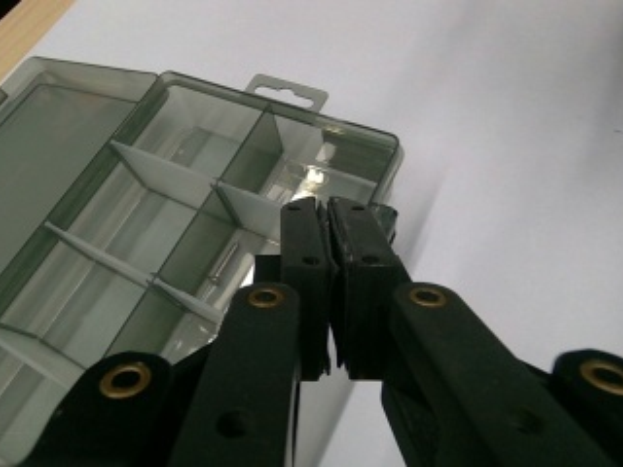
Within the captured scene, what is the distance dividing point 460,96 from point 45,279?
24.5 centimetres

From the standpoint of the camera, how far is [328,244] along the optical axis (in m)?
0.095

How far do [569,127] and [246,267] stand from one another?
0.179 metres

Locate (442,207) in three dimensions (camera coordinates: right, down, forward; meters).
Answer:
(0.064, -0.013, 0.209)

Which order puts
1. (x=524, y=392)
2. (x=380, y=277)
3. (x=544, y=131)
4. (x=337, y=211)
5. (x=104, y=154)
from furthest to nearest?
(x=544, y=131)
(x=104, y=154)
(x=337, y=211)
(x=380, y=277)
(x=524, y=392)

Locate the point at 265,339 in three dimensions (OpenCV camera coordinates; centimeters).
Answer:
(-0.7, 1.6, 6.4)

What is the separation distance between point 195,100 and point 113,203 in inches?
2.90

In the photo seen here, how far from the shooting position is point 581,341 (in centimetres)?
17.5

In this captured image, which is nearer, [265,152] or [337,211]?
[337,211]

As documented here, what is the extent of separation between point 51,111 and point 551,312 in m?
0.303

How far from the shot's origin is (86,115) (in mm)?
257

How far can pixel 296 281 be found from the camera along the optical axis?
0.083 meters

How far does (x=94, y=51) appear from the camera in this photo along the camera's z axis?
0.295 m

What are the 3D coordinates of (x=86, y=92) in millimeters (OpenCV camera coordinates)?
(-144, -91, 264)

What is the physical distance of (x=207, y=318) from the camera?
0.191 metres

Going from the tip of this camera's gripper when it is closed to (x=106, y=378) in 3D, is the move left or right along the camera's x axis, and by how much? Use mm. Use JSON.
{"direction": "left", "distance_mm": 34}

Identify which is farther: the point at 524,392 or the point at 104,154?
the point at 104,154

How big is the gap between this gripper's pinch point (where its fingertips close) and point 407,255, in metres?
0.097

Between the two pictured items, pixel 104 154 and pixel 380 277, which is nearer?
pixel 380 277

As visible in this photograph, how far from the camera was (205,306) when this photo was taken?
0.158 meters

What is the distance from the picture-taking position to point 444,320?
0.229 ft

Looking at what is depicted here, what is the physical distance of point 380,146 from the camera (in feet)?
0.614

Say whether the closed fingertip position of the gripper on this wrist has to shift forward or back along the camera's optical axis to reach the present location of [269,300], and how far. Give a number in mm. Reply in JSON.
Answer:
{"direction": "back", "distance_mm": 37}

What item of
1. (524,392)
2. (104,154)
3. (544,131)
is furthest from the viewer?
(544,131)

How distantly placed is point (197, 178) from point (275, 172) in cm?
5.3

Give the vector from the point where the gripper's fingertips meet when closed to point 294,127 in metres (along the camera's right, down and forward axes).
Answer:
(-0.013, -0.053, 0.093)

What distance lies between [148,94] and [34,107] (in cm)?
11.6
